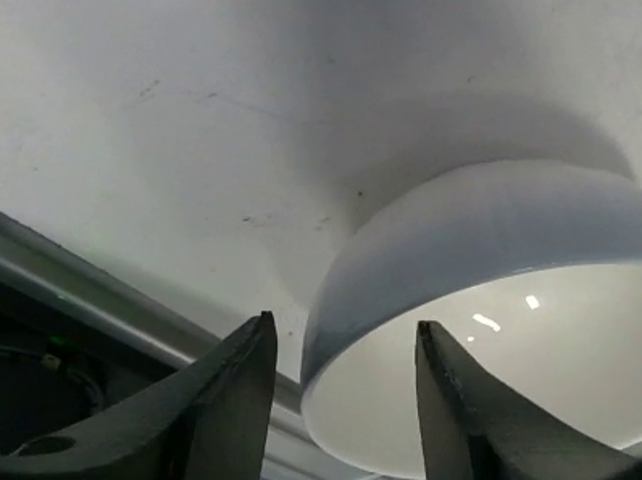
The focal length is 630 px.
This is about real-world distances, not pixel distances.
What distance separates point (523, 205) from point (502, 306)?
0.301ft

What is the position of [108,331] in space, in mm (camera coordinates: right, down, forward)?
(-79, 34, 242)

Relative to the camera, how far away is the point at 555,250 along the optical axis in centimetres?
13.3

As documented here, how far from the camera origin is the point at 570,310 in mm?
217

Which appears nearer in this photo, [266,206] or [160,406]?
[160,406]

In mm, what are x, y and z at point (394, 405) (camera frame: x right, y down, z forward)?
(26, 58, 219)

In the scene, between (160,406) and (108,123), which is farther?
(108,123)

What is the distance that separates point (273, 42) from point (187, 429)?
0.331 ft

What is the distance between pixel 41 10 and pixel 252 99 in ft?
0.169

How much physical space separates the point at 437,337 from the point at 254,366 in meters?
0.038

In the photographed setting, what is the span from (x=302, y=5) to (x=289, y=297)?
0.373 feet

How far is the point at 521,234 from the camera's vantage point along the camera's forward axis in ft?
0.455

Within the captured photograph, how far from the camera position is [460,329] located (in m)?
0.235

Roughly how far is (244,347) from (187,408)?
0.032 metres

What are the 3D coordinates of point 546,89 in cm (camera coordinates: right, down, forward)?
(6.1, -4.1, 16.7)

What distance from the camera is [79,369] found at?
9.18 inches

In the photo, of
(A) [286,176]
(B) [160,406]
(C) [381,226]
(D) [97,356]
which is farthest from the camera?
(D) [97,356]

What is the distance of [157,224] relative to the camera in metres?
0.202

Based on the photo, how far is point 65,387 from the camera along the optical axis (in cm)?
22.6

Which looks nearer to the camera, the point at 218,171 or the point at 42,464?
the point at 42,464

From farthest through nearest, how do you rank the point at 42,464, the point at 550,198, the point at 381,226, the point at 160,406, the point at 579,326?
the point at 579,326 > the point at 381,226 > the point at 550,198 > the point at 160,406 > the point at 42,464

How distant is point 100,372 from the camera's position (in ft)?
0.795

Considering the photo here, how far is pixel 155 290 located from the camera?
22.8 centimetres
